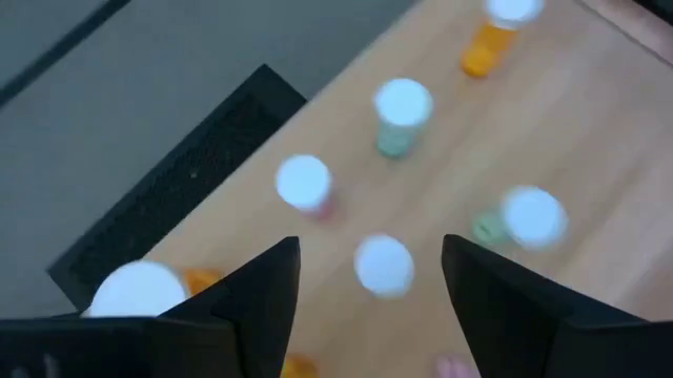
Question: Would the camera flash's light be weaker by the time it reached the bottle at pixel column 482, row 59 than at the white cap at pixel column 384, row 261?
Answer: yes

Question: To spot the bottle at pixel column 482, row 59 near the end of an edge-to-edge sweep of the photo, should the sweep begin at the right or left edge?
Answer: left

